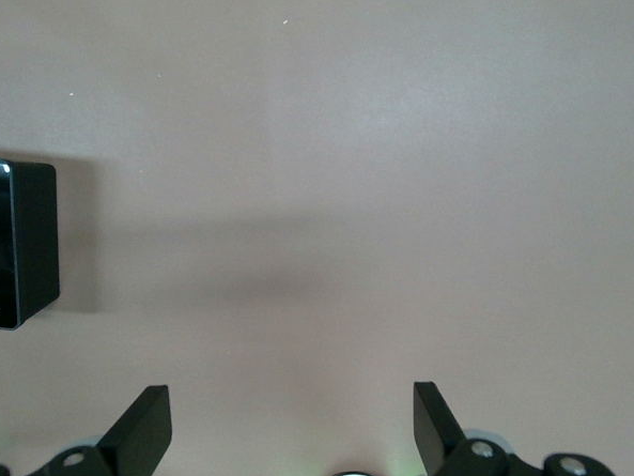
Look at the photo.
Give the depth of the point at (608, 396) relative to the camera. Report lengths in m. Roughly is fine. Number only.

0.67

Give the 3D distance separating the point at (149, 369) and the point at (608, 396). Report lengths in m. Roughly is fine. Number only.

0.78

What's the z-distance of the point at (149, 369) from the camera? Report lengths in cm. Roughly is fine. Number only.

71

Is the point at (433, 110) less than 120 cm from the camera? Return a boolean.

true

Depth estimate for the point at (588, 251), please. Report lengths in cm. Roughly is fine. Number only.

63

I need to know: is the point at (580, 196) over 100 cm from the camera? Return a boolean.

false

